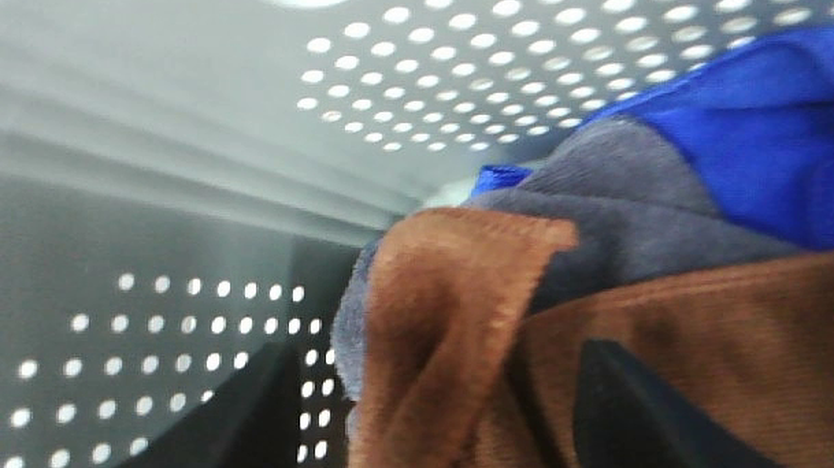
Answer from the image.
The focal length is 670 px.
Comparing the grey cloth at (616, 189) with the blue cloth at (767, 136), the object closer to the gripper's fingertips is the grey cloth.
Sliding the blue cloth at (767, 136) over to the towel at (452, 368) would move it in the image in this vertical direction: down.
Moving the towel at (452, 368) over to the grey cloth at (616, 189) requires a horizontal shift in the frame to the right.
